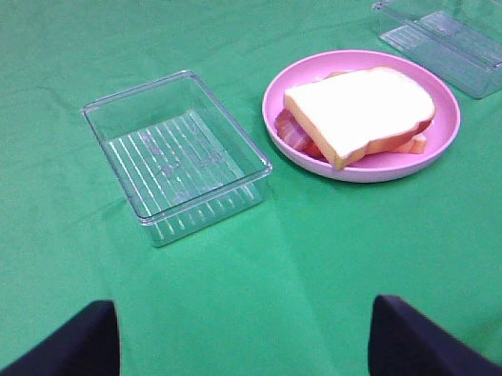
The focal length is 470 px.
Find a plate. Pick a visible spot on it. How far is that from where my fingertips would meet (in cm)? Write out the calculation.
Where the fingertips would meet: pixel (241, 331), depth: about 12.1 cm
Plate: pixel (387, 166), depth: about 48.7 cm
Ahead = object depth - fingertip depth = 48.7 - 12.1 = 36.6 cm
Right of the fingertips: about 15.0 cm
Down from the fingertips: about -7.5 cm
Distance = sqrt(ahead^2 + right^2 + down^2) = sqrt(36.6^2 + 15.0^2 + (-7.5)^2) = 40.3 cm
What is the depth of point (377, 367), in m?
0.115
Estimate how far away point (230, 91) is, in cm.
59.7
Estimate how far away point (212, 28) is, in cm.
70.3
